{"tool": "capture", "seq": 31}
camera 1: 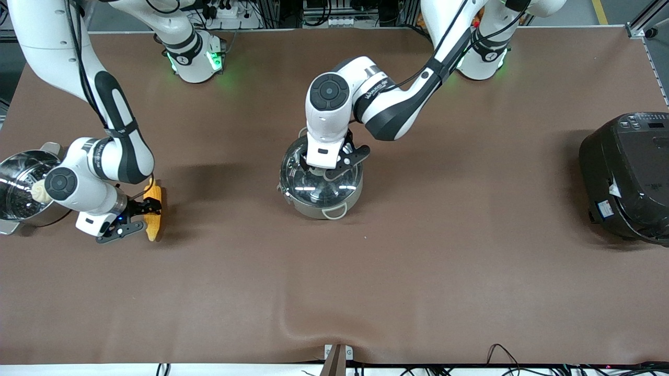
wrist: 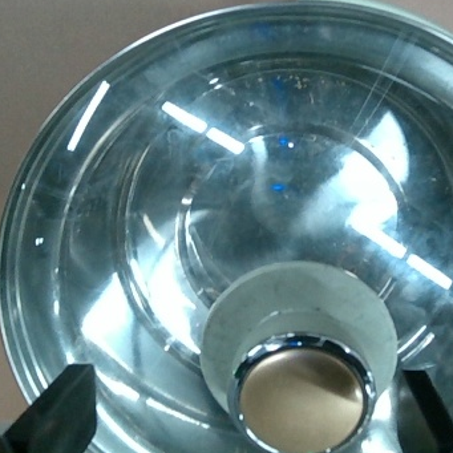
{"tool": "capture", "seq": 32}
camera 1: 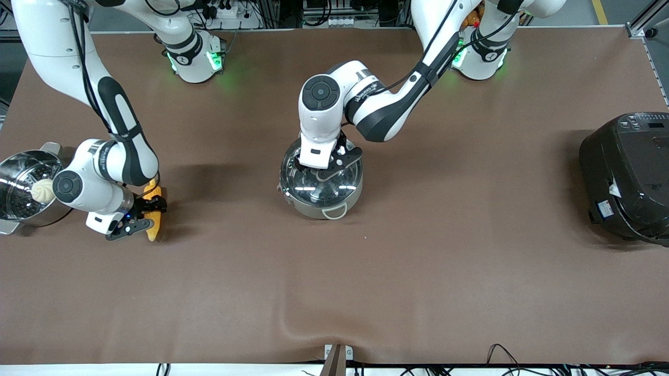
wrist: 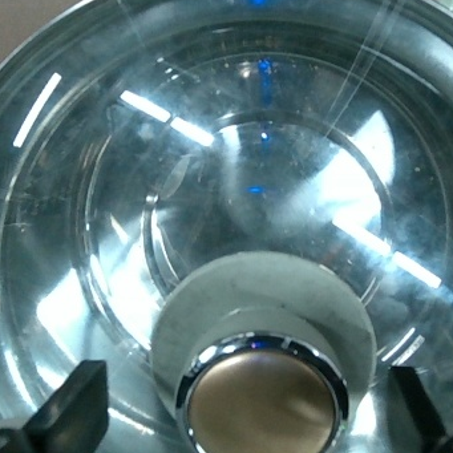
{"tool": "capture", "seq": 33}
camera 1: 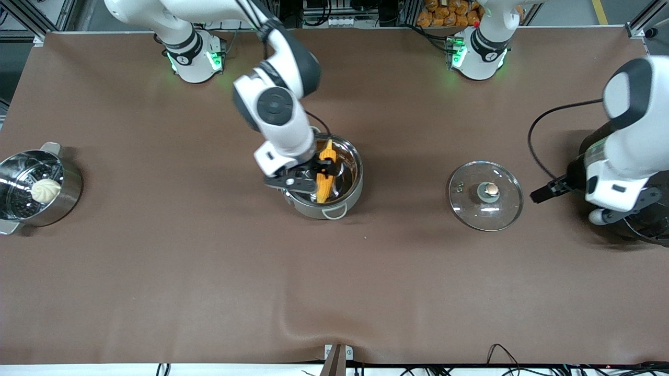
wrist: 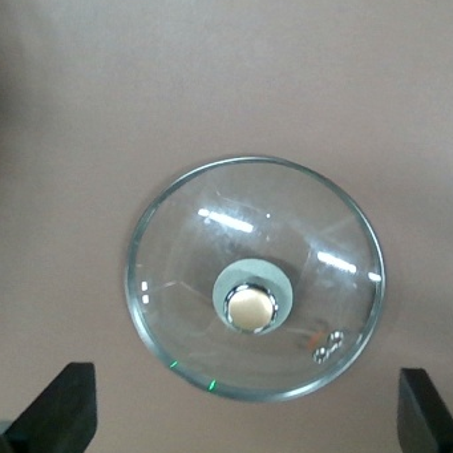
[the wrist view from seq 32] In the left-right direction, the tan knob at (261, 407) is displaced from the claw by 0.6 cm right.
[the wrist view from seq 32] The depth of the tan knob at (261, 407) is 12.7 cm.
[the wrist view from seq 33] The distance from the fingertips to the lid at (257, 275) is 27.7 cm.
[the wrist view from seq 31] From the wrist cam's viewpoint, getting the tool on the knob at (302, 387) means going up.
